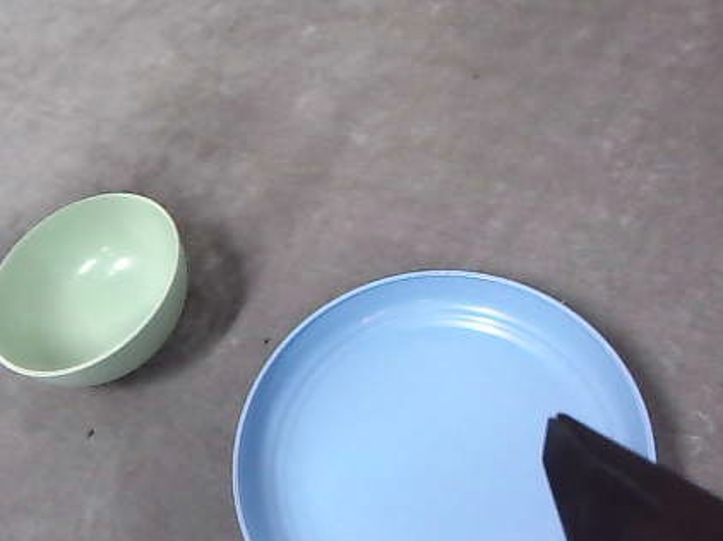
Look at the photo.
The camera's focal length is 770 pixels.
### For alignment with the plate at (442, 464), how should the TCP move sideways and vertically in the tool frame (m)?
right 0.092 and down 0.169

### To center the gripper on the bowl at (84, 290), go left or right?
left

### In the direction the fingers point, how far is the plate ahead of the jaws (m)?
0.223

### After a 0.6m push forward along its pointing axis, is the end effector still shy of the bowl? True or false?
False.

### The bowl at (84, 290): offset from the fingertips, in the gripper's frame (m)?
left 0.123, down 0.146 and forward 0.391

